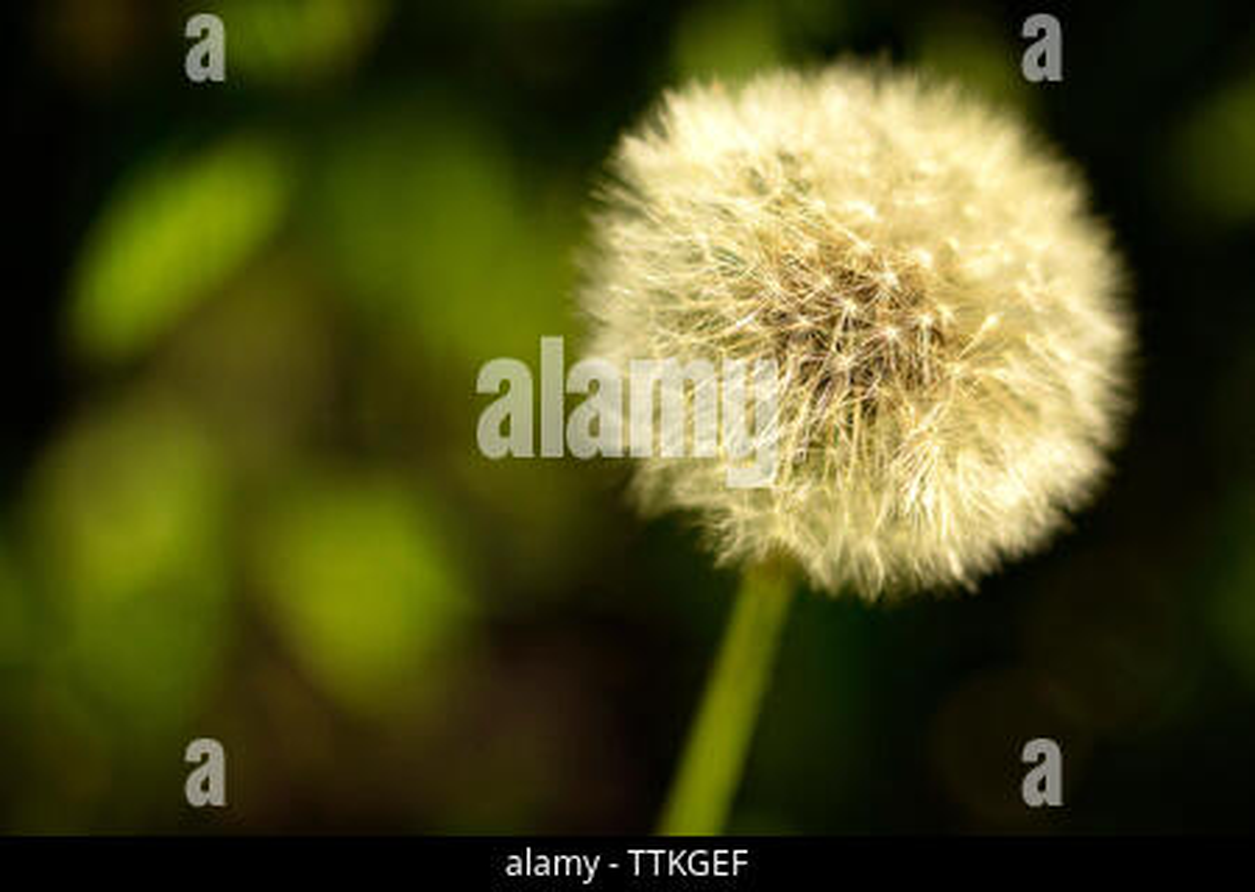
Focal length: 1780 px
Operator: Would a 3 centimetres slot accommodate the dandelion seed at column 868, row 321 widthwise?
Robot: No
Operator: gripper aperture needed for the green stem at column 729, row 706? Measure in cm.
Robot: About 0.4 centimetres
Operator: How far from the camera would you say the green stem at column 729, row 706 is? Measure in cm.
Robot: About 14.0 centimetres
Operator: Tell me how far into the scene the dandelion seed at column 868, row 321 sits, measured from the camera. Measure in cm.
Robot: About 13.4 centimetres
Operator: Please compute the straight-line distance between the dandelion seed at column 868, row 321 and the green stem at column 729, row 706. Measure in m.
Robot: About 0.032 metres
